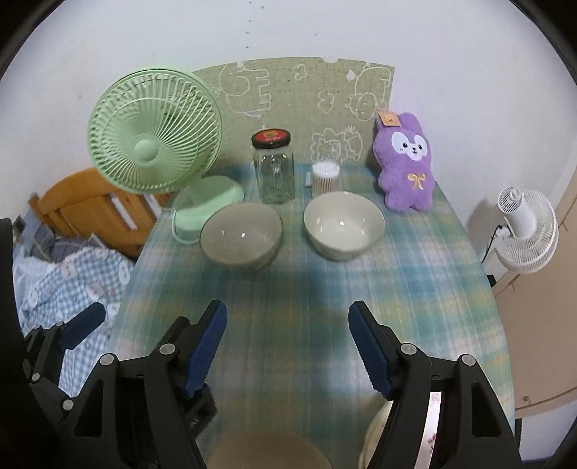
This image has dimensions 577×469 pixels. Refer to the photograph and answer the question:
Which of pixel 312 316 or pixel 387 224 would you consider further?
pixel 387 224

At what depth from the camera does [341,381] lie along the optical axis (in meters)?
0.240

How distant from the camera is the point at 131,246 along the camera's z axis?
0.754 m

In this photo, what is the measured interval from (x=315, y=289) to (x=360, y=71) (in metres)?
0.434

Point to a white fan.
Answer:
(523,231)

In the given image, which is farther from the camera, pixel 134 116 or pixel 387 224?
pixel 387 224

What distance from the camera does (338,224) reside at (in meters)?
0.363

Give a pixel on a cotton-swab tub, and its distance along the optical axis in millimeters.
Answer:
(325, 179), 397 millimeters

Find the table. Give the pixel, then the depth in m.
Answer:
(415, 289), 0.311 m

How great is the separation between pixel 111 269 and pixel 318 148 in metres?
0.820

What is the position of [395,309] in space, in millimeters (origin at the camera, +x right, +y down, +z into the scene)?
(161, 92, 294)

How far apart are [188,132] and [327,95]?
0.306m

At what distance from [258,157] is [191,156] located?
133 millimetres

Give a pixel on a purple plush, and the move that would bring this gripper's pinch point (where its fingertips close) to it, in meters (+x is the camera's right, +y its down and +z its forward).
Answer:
(406, 162), offset (0.234, -0.203, 0.240)

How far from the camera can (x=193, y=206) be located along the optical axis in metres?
0.434

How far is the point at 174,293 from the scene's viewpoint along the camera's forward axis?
13.06 inches

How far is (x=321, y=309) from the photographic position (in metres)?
0.306

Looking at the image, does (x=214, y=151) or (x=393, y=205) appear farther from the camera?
(x=393, y=205)

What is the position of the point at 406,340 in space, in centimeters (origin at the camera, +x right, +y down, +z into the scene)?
(17.0, 13.1, 26.3)

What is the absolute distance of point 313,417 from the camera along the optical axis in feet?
0.696

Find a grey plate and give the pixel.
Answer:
(267, 449)

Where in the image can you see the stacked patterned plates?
(433, 422)

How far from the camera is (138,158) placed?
23.7 cm
